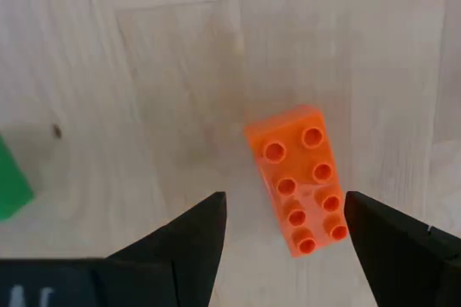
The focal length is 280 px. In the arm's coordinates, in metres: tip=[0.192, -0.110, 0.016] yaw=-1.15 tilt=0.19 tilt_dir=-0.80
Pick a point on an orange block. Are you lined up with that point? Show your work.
Orange block: pixel (302, 191)
Where the gripper would land: (284, 198)
Error right in the image ≈ 0.008 m
Error up in the image ≈ 0.002 m
Image right, in the arm's axes = (cos(yaw), sin(yaw)) = (cos(-1.15), sin(-1.15)) = (0.408, -0.913)
Image up, in the arm's axes = (-sin(yaw), cos(yaw)) = (0.913, 0.408)
Move = error right · image right + error up · image up = 0.008 · (0.408, -0.913) + 0.002 · (0.913, 0.408) = (0.005, -0.006) m
Target = tip + move = (0.192, -0.110) + (0.005, -0.006) = (0.197, -0.116) m
Length of the move = √(0.005² + (-0.006)²) = 0.008 m
Lined up (within 0.02 m)? 0.008 < 0.02, so yes
